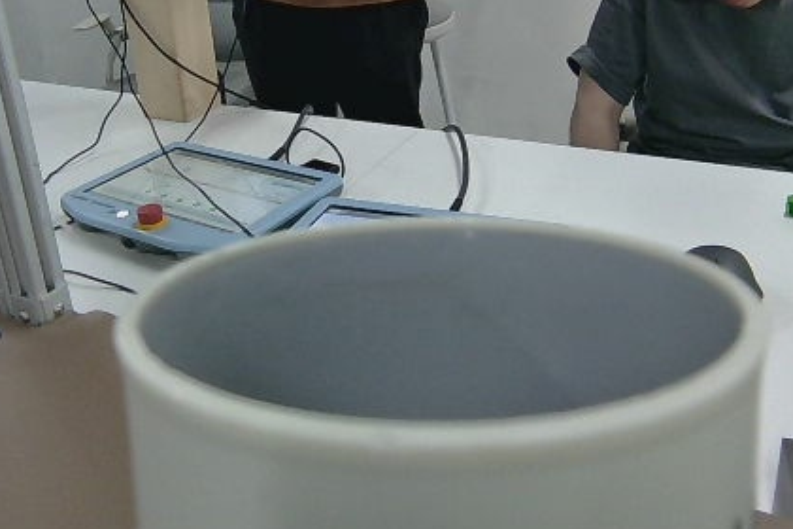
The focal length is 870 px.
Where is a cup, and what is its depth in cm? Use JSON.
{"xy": [367, 401], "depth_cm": 19.1}
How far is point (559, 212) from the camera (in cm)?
100.8
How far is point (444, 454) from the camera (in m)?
0.10
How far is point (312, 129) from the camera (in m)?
1.30
